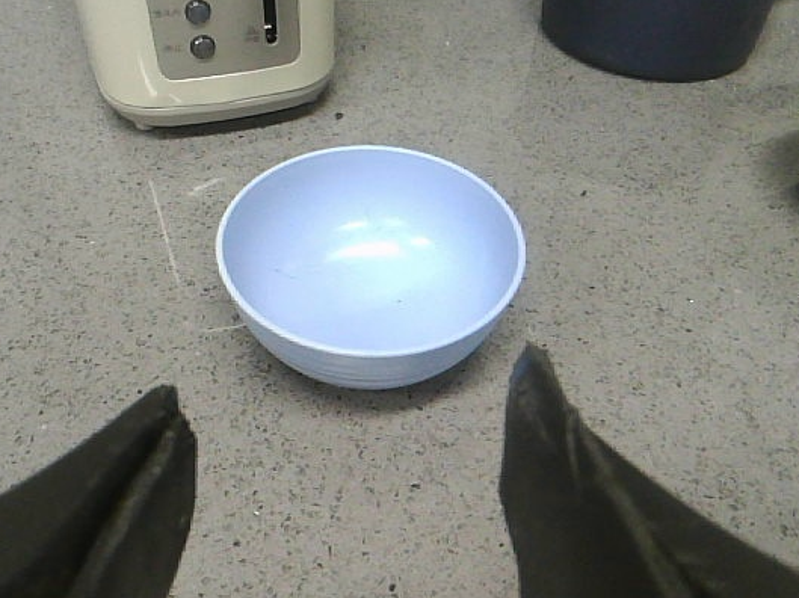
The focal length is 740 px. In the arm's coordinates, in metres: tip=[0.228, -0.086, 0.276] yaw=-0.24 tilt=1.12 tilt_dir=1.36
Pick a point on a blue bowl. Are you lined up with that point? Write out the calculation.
Blue bowl: at (370, 258)
Spot straight below the gripper: below the image
Offset right in the image ≈ 0.002 m
Offset up in the image ≈ 0.211 m
Image right, in the arm's axes = (cos(yaw), sin(yaw)) = (cos(-0.24), sin(-0.24)) = (0.971, -0.238)
Image up, in the arm's axes = (-sin(yaw), cos(yaw)) = (0.238, 0.971)
Move = offset right × image right + offset up × image up = 0.002 × (0.971, -0.238) + 0.211 × (0.238, 0.971) = (0.052, 0.204) m
Target = tip + move = (0.228, -0.086) + (0.052, 0.204) = (0.280, 0.118) m
Distance to move = √(0.052² + 0.204²) = 0.211 m
Lined up (within 0.02 m)? 0.211 ≥ 0.02, so no
